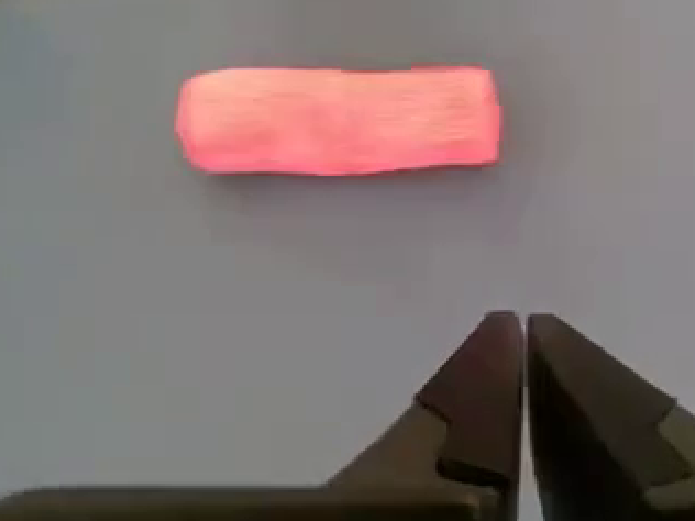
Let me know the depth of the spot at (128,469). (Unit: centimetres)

around 38 centimetres

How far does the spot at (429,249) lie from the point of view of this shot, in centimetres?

around 38 centimetres

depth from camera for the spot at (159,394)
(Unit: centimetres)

around 39 centimetres

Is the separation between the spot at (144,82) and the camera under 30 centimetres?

no

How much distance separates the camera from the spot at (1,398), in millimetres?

around 416 millimetres

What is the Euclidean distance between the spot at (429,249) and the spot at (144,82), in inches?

around 9 inches

